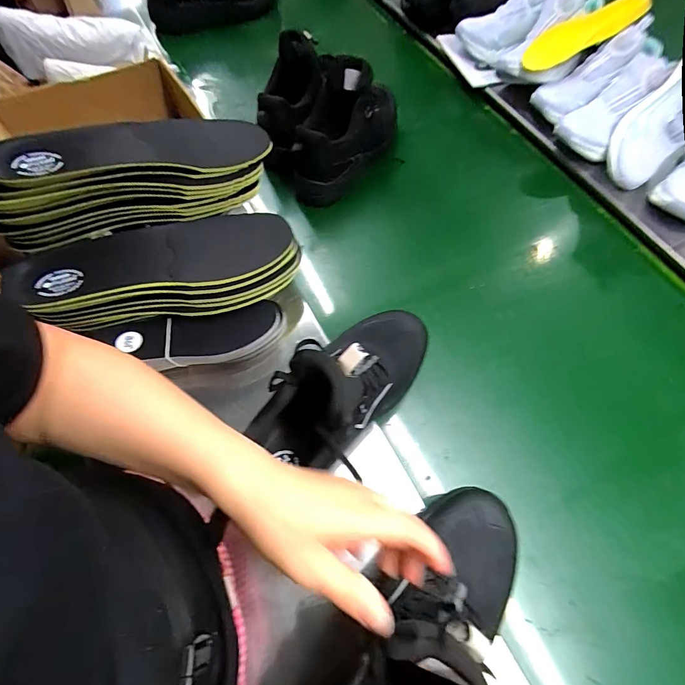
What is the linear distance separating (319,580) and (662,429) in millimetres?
537

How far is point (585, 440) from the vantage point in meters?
0.482

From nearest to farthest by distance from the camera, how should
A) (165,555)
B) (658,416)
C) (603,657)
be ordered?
(165,555)
(603,657)
(658,416)

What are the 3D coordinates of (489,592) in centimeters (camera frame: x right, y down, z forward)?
(12.8, 21.5, 32.0)

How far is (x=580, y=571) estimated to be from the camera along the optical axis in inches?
15.99

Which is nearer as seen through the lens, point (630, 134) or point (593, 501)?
point (593, 501)

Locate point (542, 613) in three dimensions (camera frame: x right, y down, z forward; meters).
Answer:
(0.218, 0.292, 0.397)

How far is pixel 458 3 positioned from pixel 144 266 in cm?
88.2

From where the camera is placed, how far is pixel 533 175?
0.640 m

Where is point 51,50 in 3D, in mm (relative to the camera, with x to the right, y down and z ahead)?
(-476, -484, 621)

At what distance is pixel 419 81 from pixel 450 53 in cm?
17.5

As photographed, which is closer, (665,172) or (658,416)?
(658,416)

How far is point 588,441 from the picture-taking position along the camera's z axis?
482mm

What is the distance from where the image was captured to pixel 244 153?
498 millimetres

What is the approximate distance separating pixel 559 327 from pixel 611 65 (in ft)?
1.628

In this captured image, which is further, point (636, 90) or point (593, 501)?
point (636, 90)

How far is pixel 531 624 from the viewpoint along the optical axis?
1.293 ft

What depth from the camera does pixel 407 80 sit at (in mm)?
935

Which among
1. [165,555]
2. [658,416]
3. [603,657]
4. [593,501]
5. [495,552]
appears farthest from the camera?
[658,416]

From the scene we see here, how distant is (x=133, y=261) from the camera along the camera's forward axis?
452 millimetres

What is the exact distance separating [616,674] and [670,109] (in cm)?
76.9

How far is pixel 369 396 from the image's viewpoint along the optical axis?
35.9 centimetres

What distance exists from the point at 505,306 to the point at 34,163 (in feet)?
1.997
